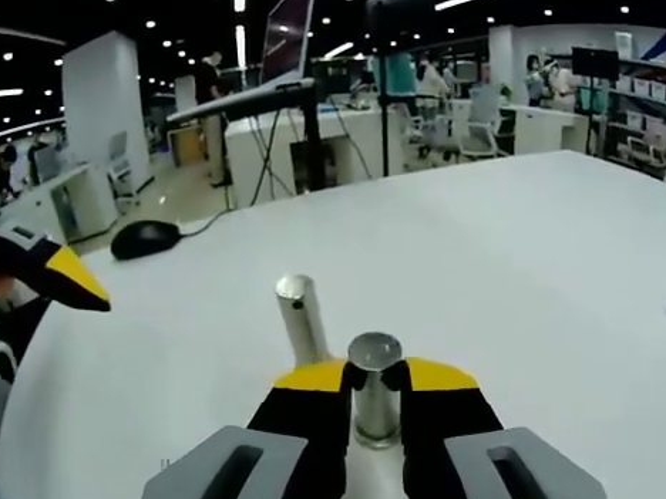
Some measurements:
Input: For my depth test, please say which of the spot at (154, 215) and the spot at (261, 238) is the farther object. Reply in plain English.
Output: The more distant is the spot at (154, 215).
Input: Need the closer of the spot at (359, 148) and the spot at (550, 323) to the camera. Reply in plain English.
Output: Should be the spot at (550, 323).
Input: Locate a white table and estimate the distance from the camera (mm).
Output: (540, 262), 233 millimeters
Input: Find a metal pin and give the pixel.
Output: (374, 395)
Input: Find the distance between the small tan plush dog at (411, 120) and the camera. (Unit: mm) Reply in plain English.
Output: I can't tell, because I don't see any small tan plush dog.
